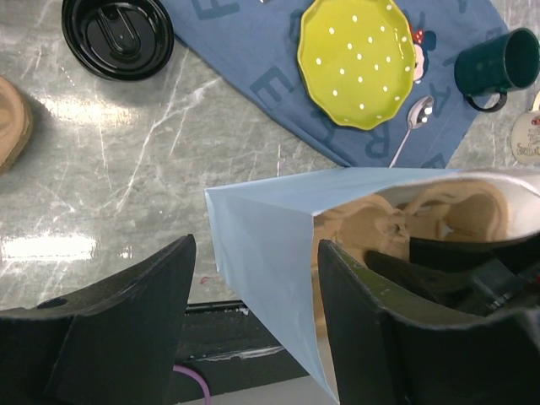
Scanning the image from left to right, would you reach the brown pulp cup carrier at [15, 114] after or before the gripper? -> Before.
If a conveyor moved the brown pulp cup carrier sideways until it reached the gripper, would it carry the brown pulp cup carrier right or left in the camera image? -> Right.
